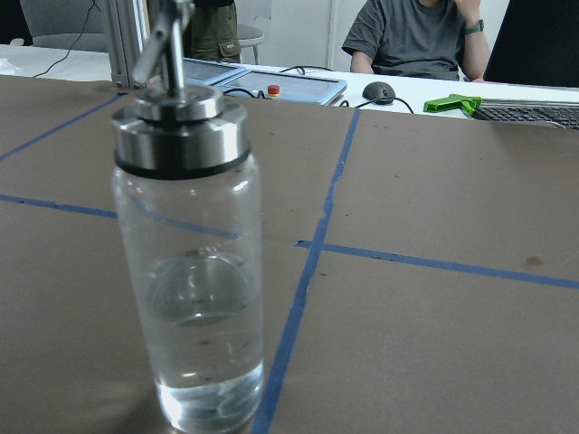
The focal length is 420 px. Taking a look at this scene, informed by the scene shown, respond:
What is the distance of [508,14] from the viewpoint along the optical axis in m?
0.674

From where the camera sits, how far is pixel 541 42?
69.9cm

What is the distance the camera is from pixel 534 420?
0.236m

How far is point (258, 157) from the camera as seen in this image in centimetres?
52.7

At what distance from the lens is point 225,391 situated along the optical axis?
8.19 inches

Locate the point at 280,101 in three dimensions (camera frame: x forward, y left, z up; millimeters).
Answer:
(729, 18, 199)

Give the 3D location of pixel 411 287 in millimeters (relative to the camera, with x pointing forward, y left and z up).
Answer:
(330, -95, -56)

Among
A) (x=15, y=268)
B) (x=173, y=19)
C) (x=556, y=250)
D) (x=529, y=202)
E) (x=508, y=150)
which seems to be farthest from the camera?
(x=508, y=150)

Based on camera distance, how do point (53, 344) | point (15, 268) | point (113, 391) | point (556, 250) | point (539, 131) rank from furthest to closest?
point (539, 131), point (556, 250), point (15, 268), point (53, 344), point (113, 391)

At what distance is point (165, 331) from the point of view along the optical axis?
0.607ft

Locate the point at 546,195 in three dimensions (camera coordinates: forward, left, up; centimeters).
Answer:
(46.8, -28.7, 2.2)

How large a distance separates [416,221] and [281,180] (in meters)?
0.155

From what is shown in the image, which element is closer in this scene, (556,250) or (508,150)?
(556,250)

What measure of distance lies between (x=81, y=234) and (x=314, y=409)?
25.9cm

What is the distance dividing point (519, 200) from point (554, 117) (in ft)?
2.114

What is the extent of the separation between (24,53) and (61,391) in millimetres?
1576

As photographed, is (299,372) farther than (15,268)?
No

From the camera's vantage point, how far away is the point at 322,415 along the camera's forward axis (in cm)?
23.5

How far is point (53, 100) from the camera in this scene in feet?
2.261

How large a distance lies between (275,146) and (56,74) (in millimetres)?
985

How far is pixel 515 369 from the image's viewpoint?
26.6cm

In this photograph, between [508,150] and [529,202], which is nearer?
[529,202]

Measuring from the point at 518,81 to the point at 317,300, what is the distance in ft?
2.128
